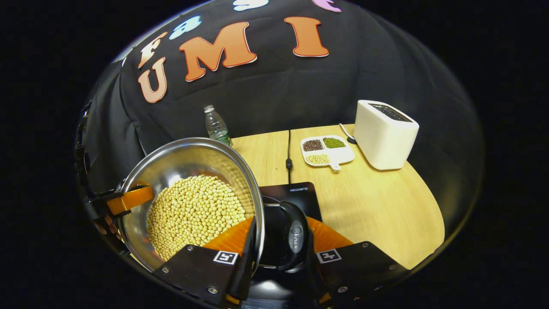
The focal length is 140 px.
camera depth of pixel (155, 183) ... 0.191m.
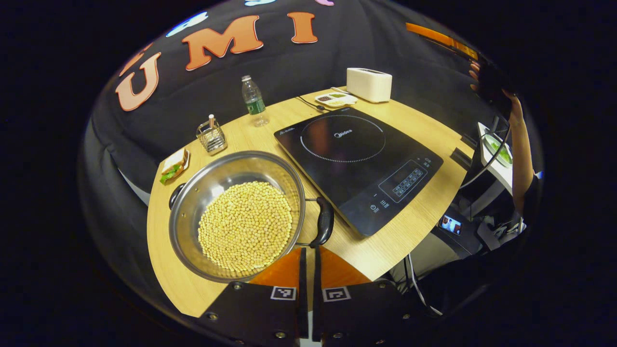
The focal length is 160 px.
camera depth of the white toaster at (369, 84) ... 0.448m.
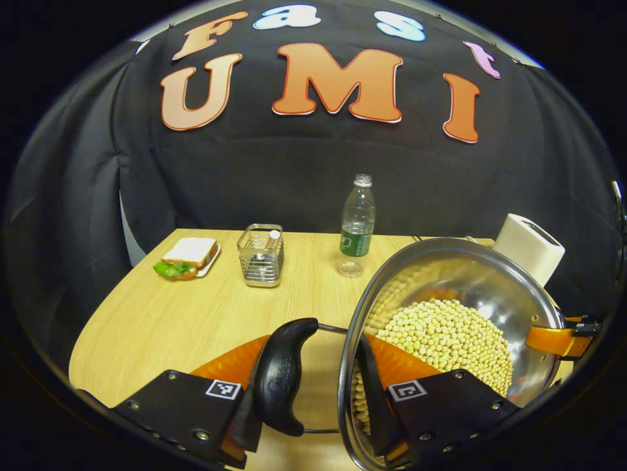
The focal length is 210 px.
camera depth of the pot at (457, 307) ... 0.181m.
